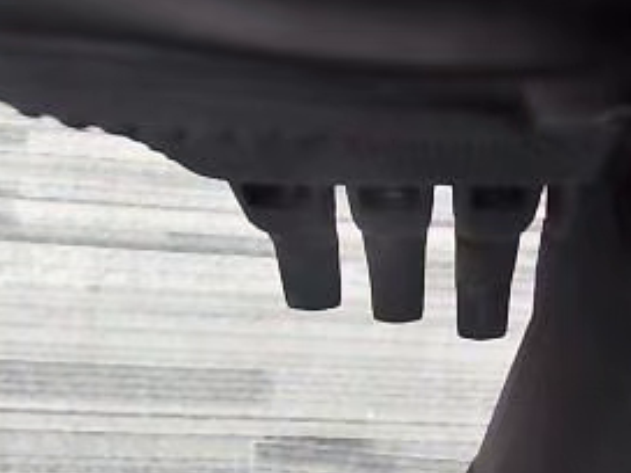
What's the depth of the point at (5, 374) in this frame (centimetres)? 63.3 cm
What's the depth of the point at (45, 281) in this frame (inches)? 25.8 in
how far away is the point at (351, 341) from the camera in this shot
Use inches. 24.4 in
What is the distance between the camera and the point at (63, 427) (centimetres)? 61.4 cm
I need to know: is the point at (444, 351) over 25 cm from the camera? Yes
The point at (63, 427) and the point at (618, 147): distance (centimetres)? 62.0 cm
